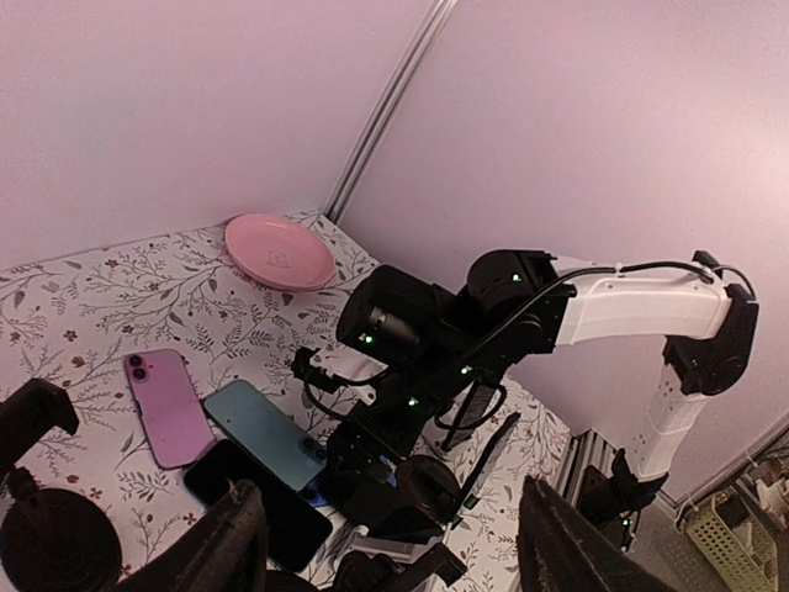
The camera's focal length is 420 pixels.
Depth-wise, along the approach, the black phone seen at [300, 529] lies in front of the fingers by 16.0 cm.
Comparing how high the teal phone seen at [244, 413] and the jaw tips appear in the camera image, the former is higher.
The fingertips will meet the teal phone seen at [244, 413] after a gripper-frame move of 16.2 cm left, 22.3 cm down and 27.0 cm forward.
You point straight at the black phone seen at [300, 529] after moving 8.8 cm left and 27.6 cm down.
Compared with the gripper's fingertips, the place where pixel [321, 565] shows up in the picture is lower.
